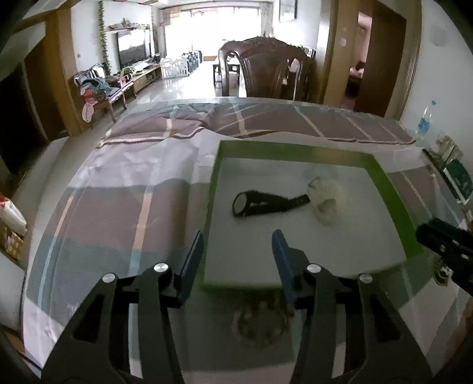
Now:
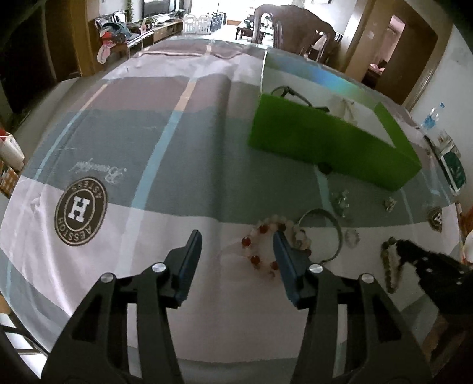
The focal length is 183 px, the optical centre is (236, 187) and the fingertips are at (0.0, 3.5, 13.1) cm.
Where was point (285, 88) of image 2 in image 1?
[247, 194]
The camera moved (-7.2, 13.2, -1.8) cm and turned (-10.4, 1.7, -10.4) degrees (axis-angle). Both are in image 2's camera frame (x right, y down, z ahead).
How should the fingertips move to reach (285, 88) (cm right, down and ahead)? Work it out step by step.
In image 1: (247, 194)
Lens distortion: too large to triangulate
Depth by eye ~ 25.9 cm
Right of the camera ~ 7.9 cm
Down from the camera ~ -16.2 cm
From the fingertips = (right, down, depth) - fingertips = (7.9, -16.2, 25.9) - (0.0, 3.5, 13.1) = (7.9, -19.7, 12.8) cm
Would the fingertips close on that exact spot? no
